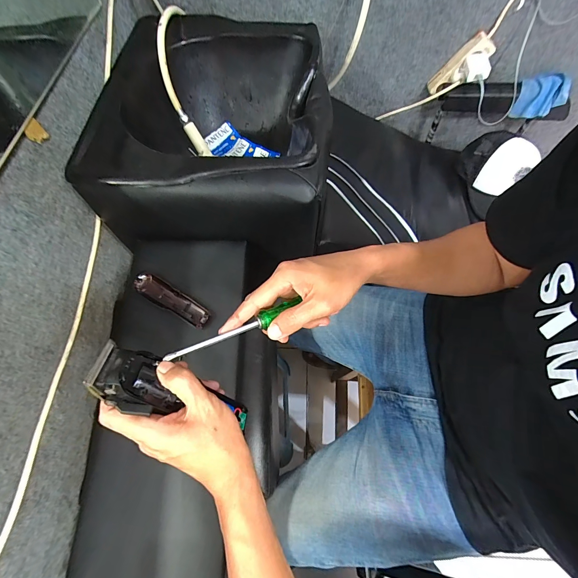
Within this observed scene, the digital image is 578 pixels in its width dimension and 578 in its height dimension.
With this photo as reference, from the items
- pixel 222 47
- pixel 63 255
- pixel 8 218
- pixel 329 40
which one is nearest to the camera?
pixel 8 218

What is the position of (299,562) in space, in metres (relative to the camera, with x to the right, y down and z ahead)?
(0.016, 0.426, 0.469)

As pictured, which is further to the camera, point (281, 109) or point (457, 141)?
point (457, 141)

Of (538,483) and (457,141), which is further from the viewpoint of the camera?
(457,141)

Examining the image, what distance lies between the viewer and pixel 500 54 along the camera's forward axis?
78.8 cm

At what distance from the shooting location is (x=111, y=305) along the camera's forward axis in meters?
0.607

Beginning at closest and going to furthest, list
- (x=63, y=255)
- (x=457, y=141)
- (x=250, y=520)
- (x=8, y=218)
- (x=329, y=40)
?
(x=250, y=520)
(x=8, y=218)
(x=63, y=255)
(x=329, y=40)
(x=457, y=141)

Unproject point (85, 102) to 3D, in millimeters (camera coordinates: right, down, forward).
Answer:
(-356, -325, 529)

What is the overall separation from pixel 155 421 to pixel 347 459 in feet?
1.173

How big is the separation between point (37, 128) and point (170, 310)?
31.6 centimetres

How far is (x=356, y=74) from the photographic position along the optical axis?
0.859 m

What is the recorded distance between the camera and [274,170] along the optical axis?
489 millimetres

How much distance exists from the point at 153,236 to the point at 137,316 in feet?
0.515

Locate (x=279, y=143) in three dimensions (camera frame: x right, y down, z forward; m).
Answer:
(-0.022, -0.340, 0.713)

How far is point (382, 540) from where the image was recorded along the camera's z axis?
429 millimetres

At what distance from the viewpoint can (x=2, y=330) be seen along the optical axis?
387 millimetres

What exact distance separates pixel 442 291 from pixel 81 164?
0.583 meters

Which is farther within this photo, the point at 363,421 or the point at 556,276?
the point at 363,421

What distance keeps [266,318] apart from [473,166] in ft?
2.599

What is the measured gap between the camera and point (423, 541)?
0.426 metres

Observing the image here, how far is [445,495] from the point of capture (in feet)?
1.402

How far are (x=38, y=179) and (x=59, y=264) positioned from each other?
0.414 ft

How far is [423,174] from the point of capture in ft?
2.681
